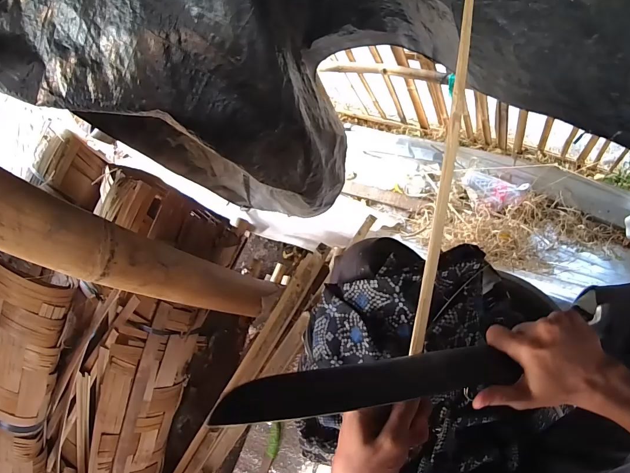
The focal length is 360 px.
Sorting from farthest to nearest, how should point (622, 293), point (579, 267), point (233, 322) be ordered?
point (579, 267)
point (233, 322)
point (622, 293)

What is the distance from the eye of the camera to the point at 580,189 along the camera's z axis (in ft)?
3.23

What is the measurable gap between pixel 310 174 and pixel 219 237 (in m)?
0.36

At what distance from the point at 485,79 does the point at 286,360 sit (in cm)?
76.7

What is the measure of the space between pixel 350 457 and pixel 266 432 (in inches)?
19.83

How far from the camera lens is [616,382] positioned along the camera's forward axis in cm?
20.7

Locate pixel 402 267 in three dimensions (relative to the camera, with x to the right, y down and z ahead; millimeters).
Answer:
(92, 34, 374)

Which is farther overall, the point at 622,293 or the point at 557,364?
the point at 622,293

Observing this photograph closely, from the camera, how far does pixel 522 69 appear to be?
0.60 meters

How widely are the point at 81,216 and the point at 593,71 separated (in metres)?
0.88

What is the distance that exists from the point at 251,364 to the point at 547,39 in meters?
0.89

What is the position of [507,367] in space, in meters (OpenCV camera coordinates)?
(0.162, 0.121, 0.268)

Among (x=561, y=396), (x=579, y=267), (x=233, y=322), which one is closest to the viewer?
(x=561, y=396)

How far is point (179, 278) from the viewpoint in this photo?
0.52 metres

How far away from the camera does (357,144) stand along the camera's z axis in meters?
1.52

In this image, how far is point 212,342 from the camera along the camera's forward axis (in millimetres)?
822

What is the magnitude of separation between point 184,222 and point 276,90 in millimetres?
312

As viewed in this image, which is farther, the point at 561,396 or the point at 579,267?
the point at 579,267

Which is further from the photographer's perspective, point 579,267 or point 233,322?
point 579,267

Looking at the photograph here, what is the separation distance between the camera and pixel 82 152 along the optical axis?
779mm

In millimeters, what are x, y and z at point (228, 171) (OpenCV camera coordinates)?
(-323, -228, 1278)

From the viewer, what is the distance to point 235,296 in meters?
0.63

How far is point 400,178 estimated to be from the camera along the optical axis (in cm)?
136.6
